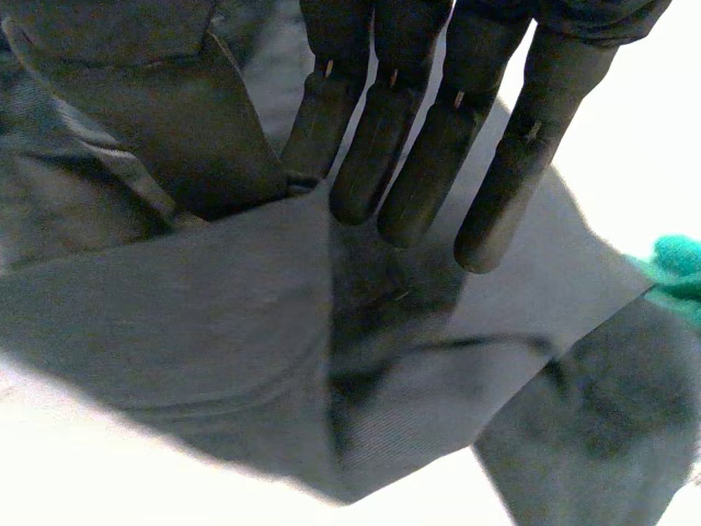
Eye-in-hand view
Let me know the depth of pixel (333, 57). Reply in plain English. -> 4.9 inches.
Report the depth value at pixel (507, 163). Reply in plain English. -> Looks like 4.7 inches.
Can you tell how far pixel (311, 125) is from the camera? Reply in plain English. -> It's roughly 5.1 inches from the lens.
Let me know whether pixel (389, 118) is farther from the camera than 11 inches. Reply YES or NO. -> NO
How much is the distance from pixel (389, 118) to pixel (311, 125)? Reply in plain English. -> Close to 0.9 inches.
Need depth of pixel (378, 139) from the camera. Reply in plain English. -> The depth is 5.2 inches.
